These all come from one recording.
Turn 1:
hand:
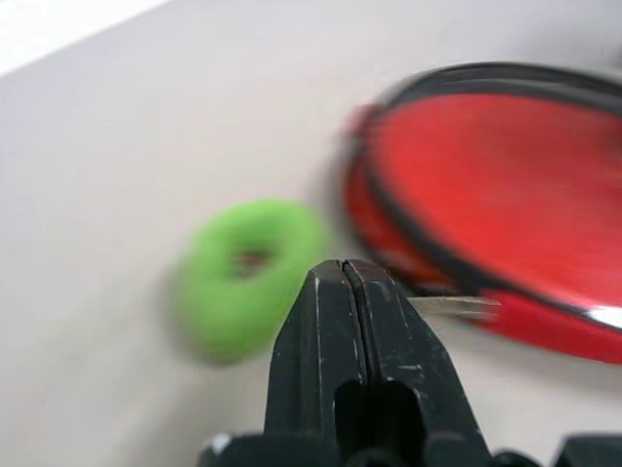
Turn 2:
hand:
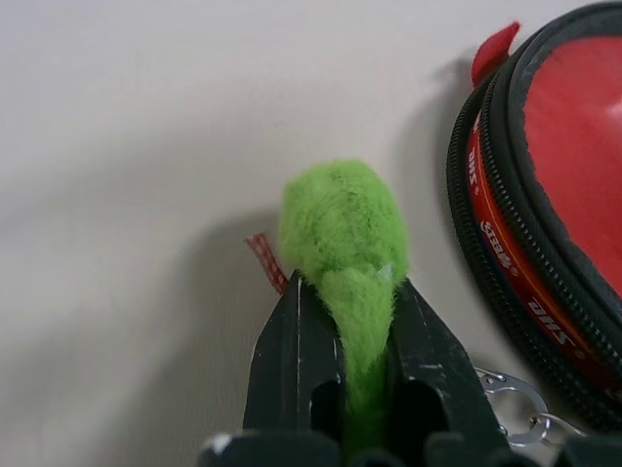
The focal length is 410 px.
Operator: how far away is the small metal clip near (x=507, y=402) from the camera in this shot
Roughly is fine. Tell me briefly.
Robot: Somewhere near 10 cm.
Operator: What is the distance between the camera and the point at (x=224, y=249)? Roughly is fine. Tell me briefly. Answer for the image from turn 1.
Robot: Looks like 16 cm.
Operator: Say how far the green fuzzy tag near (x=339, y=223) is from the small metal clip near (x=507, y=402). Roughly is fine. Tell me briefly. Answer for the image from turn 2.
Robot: I'd say 7 cm.
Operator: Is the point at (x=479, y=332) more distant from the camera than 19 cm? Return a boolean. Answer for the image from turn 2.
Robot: False
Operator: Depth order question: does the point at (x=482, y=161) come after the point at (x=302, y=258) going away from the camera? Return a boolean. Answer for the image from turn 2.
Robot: True
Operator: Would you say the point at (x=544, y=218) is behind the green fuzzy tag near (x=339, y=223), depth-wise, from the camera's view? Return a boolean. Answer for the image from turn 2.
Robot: True
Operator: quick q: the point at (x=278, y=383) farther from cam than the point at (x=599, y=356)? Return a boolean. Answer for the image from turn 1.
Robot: False
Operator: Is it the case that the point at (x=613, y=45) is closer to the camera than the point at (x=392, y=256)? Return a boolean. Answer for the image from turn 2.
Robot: False
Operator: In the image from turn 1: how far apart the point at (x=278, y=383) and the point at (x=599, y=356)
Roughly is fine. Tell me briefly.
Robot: I get 13 cm.
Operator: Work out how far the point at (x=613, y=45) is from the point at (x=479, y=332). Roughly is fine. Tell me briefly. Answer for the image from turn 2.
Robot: About 12 cm.
